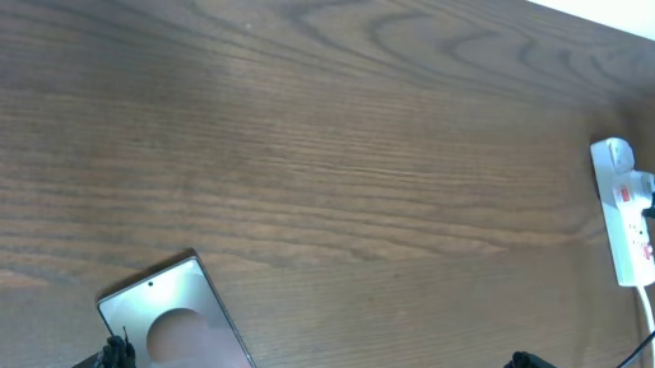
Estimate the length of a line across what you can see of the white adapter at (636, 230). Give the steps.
Real size ≈ 20.5 cm
Opposite edges: (617, 137), (647, 285)
Size in pixels = √((647 - 617)² + (285 - 137)²) = 151 px
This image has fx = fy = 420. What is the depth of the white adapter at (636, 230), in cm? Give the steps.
Distance from the camera = focal length × real size / size in pixels = 420 × 20.5 / 151 = 57.0 cm
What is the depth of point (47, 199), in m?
0.292
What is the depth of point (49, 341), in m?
0.279
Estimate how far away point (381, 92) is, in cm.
44.1
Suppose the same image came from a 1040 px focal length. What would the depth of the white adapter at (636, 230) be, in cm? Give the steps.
Distance from the camera = focal length × real size / size in pixels = 1040 × 20.5 / 151 = 141.2 cm
